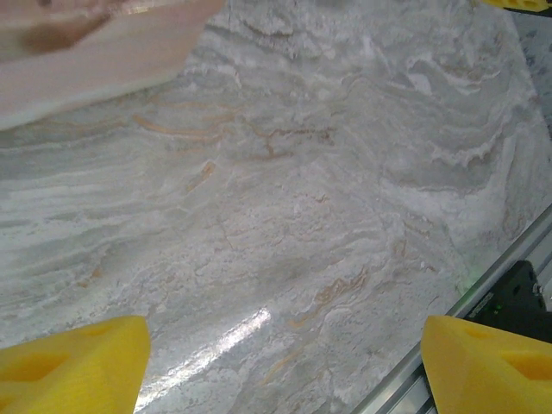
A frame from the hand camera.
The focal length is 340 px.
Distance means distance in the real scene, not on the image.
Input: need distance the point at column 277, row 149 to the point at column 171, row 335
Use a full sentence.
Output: The straight-line distance between the point at column 277, row 149 and the point at column 171, row 335 is 13.4cm.
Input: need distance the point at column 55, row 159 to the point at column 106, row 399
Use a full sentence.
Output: The straight-line distance between the point at column 55, row 159 and the point at column 106, row 399 is 13.8cm.
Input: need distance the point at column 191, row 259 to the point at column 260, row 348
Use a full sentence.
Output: The straight-line distance between the point at column 191, row 259 and the point at column 260, row 348 is 7.2cm.
